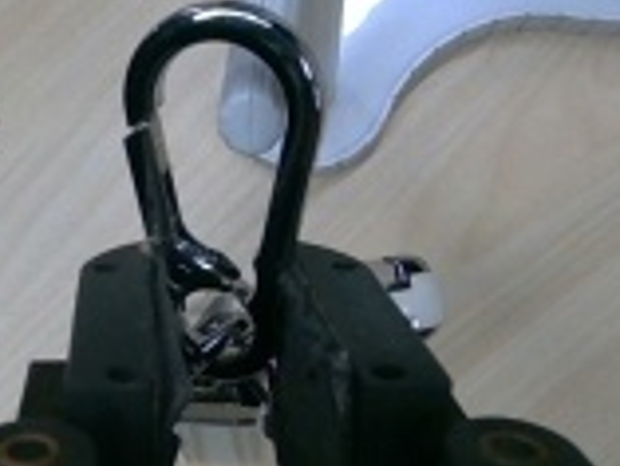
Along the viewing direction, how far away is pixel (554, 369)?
I'd say 30.8cm.
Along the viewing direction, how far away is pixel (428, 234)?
I'd say 31.1cm.
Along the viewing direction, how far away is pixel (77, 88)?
I'd say 31.6cm.
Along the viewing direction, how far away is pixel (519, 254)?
I'd say 31.0cm.
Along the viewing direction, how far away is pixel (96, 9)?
I'd say 31.7cm.
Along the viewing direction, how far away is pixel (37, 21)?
I'd say 31.7cm.
